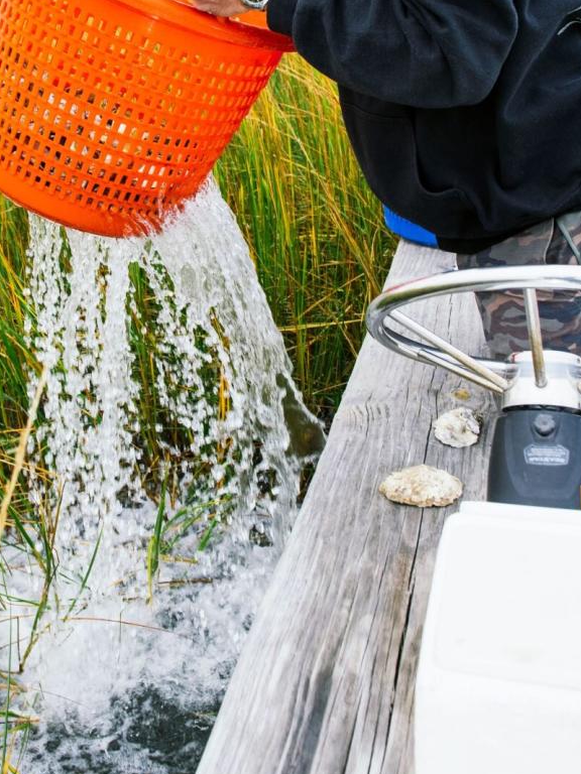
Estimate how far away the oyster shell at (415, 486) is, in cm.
170.1
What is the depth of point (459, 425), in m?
1.901
